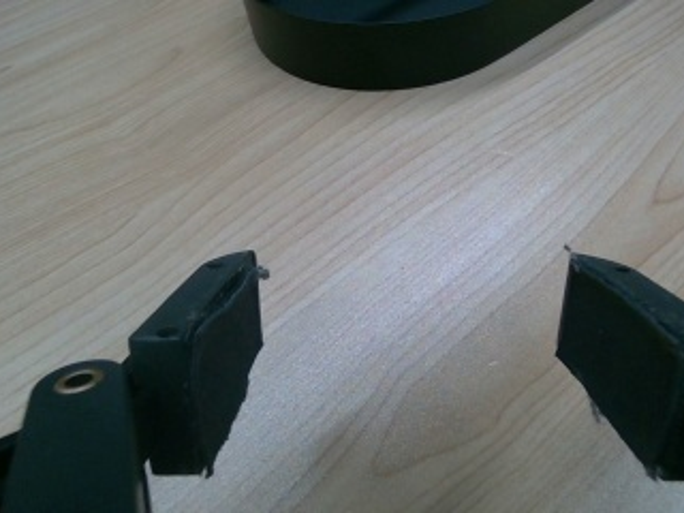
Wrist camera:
**Work out whether point <246, 88> or point <80, 26> is the more distant one.
[1] point <246, 88>
[2] point <80, 26>**
[2]

**I need to know: is point <157, 360> nearer the camera than point <48, 317> is?
[1] No
[2] Yes**
[2]

**Which is the closer of the two, point <293, 464> or point <659, 45>?
[1] point <659, 45>
[2] point <293, 464>**
[2]

**How far does the camera sit from point <452, 293>?
[1] 360 mm
[2] 145 mm
[3] 229 mm**
[2]

**How far does point <246, 88> sit from point <80, 26>?
[1] 270 mm
[2] 131 mm
[3] 558 mm
[4] 63 mm**
[2]

**How far does point <48, 317> sit from point <293, 464>?
[1] 100 mm
[2] 58 mm
[3] 33 mm**
[1]

**Work out how far point <157, 360> is from point <659, 45>.
[1] 488 mm
[2] 119 mm
[3] 241 mm**
[3]

